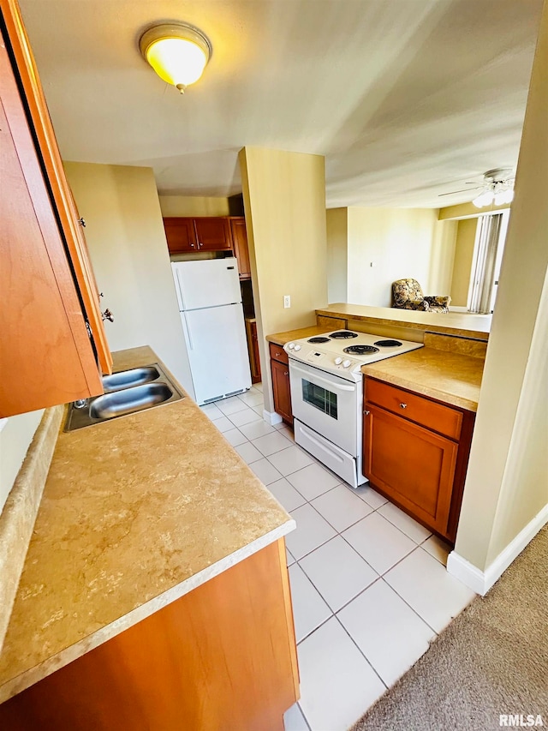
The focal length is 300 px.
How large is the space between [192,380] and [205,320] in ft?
2.14

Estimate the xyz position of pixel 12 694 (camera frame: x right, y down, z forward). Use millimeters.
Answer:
(-414, 520, 474)

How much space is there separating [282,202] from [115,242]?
144cm

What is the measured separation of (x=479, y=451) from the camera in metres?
1.19

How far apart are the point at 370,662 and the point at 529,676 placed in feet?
1.83

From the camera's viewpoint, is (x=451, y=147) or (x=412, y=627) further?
(x=451, y=147)

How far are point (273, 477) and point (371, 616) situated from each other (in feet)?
3.39

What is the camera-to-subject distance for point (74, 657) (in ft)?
1.70

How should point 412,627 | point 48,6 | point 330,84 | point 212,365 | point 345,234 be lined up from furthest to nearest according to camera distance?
1. point 345,234
2. point 212,365
3. point 330,84
4. point 412,627
5. point 48,6

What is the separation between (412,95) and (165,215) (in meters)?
2.70

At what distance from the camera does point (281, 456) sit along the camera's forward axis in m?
2.44

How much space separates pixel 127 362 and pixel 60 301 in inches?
72.4

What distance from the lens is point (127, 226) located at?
2.56 meters

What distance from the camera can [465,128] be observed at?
2.23m

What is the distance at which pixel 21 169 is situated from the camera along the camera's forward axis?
0.46 meters

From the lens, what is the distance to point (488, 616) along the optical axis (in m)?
1.26

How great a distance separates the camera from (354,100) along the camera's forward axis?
1.68m

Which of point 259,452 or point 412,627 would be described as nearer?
point 412,627

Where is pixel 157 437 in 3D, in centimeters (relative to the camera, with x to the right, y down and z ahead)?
(-46, 28, 118)

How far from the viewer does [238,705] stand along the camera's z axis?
80 cm

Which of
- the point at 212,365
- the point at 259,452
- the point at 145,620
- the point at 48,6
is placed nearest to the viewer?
the point at 145,620

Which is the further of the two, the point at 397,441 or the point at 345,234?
the point at 345,234

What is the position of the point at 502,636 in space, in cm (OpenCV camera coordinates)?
(91, 108, 120)
